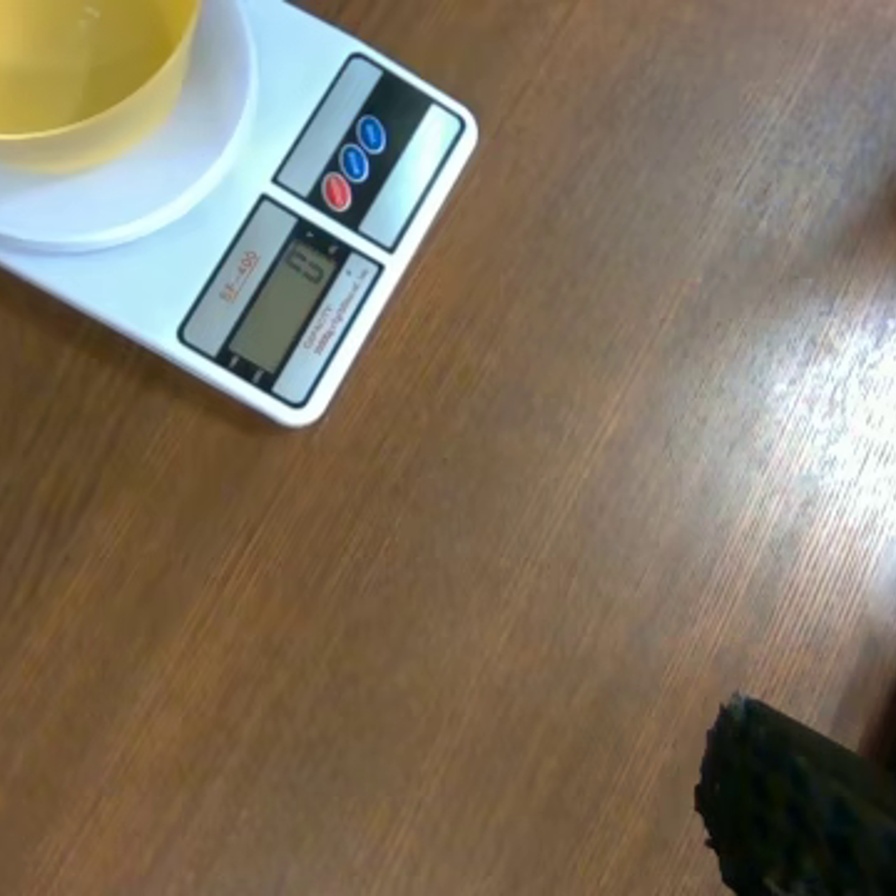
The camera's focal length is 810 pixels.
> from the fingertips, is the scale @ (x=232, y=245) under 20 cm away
No.
